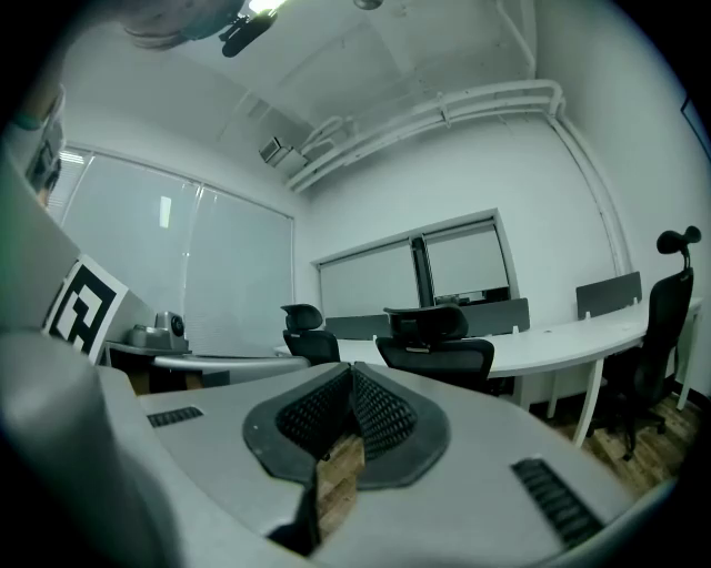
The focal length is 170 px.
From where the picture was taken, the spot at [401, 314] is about 0.59 m away.
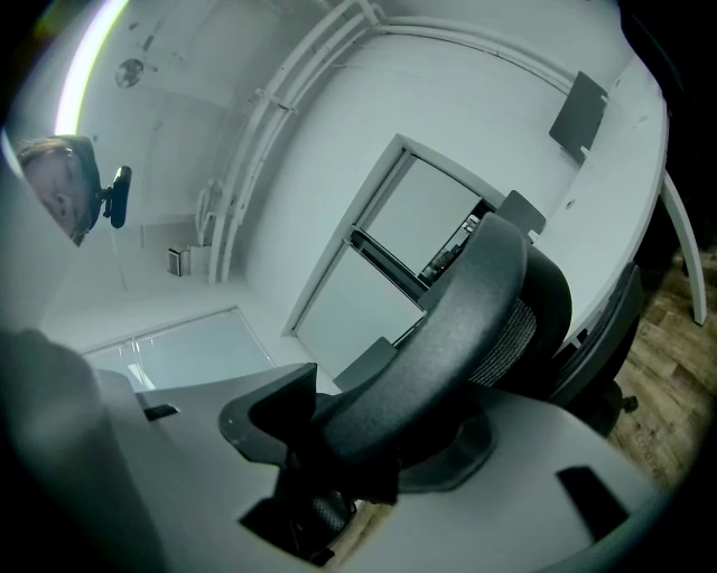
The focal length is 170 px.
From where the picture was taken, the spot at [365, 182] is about 1.02 m away.
